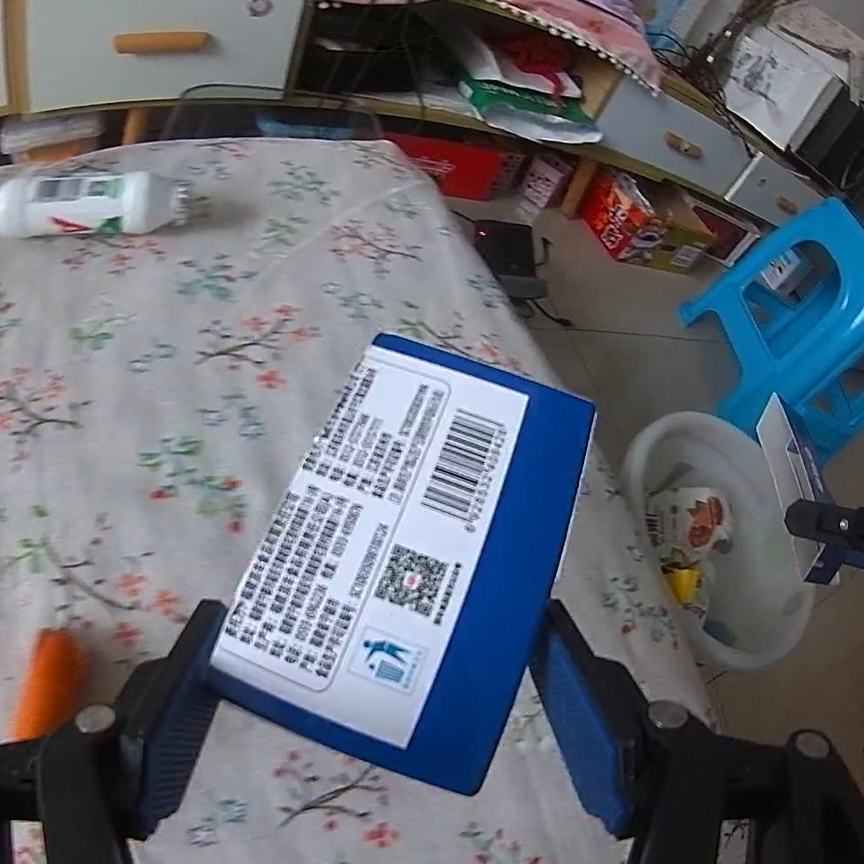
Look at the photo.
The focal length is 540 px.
**The white trash bin at (761,602) would fall on which page of a book spread, left or right, if the image is printed as-is? Format: JSON**
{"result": "right"}

**In a top-to-bottom list of what's in the photo, would the orange carrot be placed after the bottle at (135,201)? Format: JSON**
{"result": "yes"}

**If the hand sits mid-frame, which side of it, right or left, has more room to spare because of the white trash bin at (761,602)? Format: JSON**
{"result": "left"}

**If the orange carrot were pushed a little toward the right edge of the frame, would it get farther from the centre? Format: JSON**
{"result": "no"}

